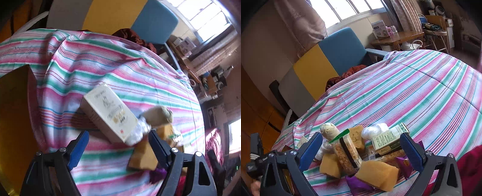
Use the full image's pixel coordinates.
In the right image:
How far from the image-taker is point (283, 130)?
2.138 ft

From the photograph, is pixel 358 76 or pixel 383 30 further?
pixel 383 30

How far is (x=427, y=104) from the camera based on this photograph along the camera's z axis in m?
0.208

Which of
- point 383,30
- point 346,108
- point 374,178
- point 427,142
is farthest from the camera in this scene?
point 383,30

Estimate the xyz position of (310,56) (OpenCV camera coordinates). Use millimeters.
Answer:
(-508, -493, 747)

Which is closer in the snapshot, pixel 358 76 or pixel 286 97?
pixel 358 76

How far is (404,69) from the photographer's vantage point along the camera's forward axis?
351 millimetres

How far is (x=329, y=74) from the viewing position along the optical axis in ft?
2.807

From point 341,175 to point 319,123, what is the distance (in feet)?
0.805

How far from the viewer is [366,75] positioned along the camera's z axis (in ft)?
1.511

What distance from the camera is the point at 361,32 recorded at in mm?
938

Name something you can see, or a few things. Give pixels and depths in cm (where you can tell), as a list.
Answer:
- red-brown cloth (346, 75)
- wooden side table (397, 37): 68.5 cm
- green box (388, 139): 15.7 cm
- striped cloth (414, 90): 26.1 cm
- granola bar pack (346, 155): 17.9 cm
- rolled sock (330, 131): 22.6 cm

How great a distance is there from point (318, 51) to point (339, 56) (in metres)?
0.229

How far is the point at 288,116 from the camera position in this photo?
2.761 ft

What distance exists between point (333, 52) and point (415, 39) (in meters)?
0.862

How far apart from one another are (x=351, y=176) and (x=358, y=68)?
0.699 metres

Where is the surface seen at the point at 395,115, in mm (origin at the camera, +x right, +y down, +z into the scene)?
(96, 28, 241)

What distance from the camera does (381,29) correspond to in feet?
2.495
